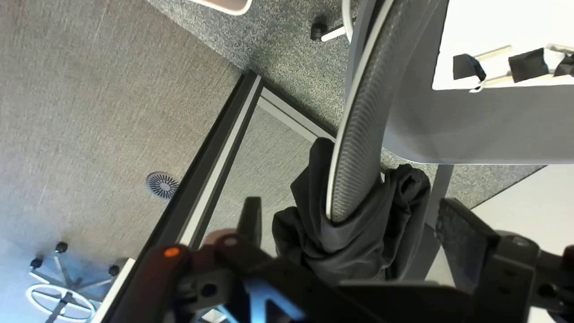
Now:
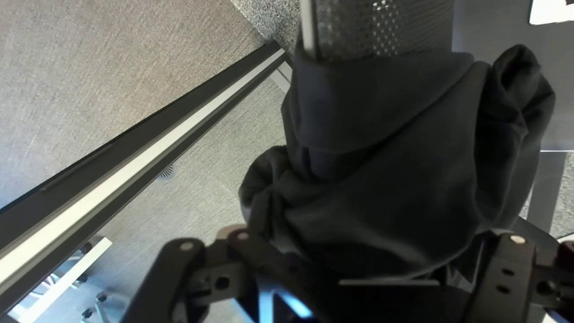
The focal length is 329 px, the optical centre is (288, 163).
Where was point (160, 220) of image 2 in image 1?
hidden
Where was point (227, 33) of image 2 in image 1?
[207, 70]
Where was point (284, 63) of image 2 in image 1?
[264, 88]
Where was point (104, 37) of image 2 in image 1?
[95, 90]
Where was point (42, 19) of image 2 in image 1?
[33, 84]
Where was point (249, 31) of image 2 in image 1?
[226, 65]
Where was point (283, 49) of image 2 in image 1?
[259, 75]
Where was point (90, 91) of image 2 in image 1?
[91, 138]
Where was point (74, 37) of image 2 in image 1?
[66, 95]
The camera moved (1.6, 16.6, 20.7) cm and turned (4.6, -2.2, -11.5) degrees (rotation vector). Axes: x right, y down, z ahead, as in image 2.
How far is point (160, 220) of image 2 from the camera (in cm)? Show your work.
In image 1: hidden, so can't triangulate
Estimated depth ≈ 203.1 cm
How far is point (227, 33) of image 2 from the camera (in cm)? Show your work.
In image 1: (207, 70)
Lens distortion: small
Without the rotation = (207, 70) rotated by (-4.6, 2.2, 11.5) degrees = (239, 86)
Disparity in y = 86 − 33 = 53 px
Pixels from centre = 86 − 163 = -77 px
Depth = (focal length × move down − pixels from centre × move ahead) ÷ disparity = (329 × 16.6 − (-77) × 20.7) ÷ 53 = (5461.4 − (-1593.9)) ÷ 53 = 7055.3 ÷ 53 = 133.1 cm
